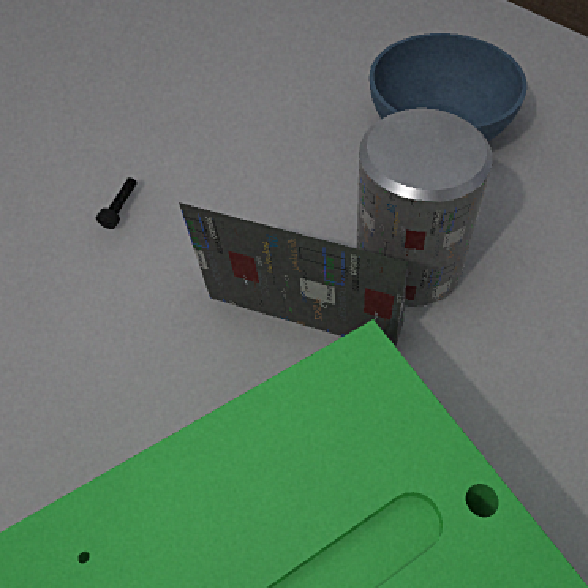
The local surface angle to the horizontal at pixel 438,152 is 0 degrees.
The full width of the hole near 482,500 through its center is 14 millimeters.
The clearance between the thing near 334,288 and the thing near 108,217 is 92 millimeters.
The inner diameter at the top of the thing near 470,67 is 115 millimeters.
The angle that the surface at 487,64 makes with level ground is 74 degrees.
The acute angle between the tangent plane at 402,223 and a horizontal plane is 90 degrees.
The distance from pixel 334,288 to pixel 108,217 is 191 millimeters.
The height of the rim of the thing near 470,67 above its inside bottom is 49 millimeters.
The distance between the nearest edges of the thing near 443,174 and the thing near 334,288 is 10 millimeters.
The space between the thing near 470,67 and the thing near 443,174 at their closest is 52 millimeters.
